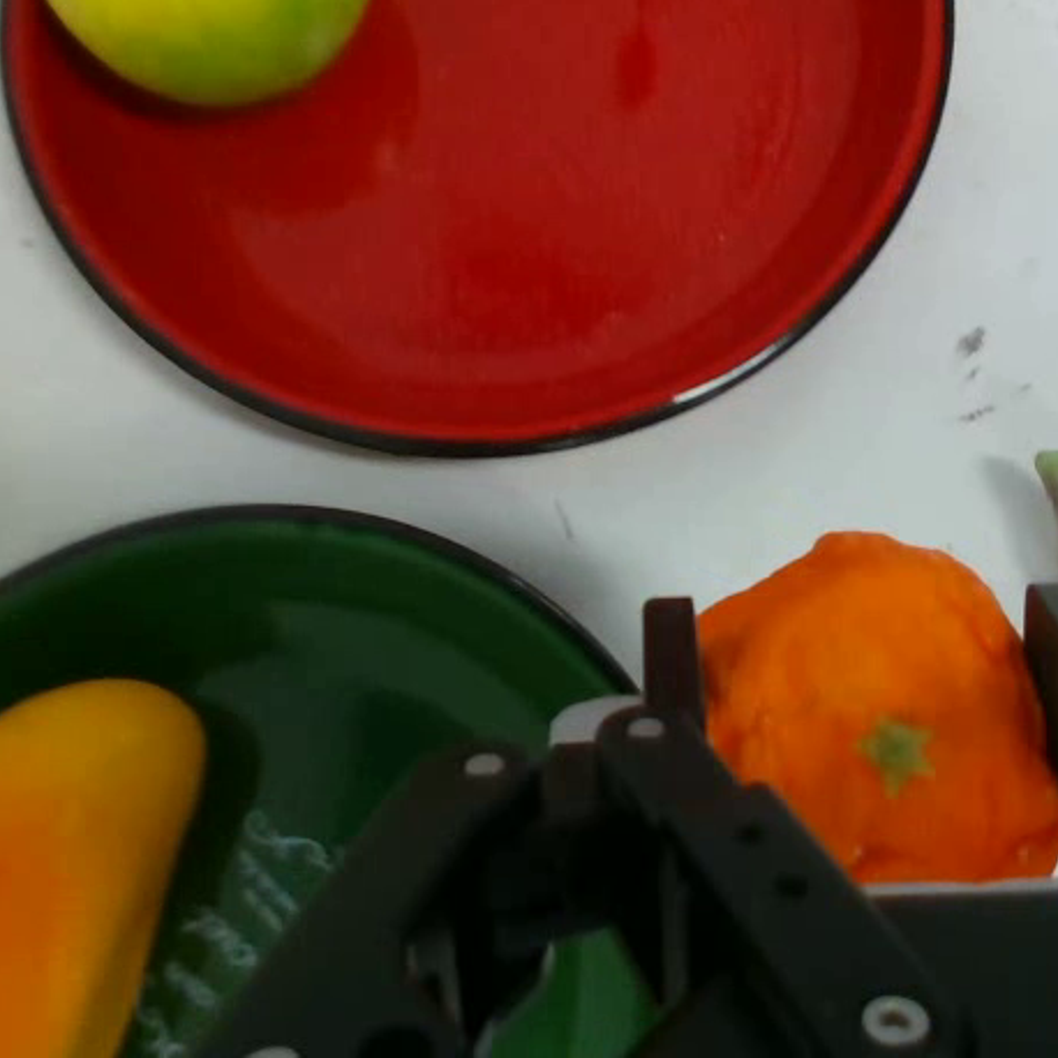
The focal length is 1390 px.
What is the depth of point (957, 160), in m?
0.390
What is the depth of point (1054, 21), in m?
0.399
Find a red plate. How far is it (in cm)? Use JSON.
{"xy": [580, 179], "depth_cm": 37.8}
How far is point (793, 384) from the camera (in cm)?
37.5
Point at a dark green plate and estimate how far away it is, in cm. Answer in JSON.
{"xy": [340, 643], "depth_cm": 35.1}
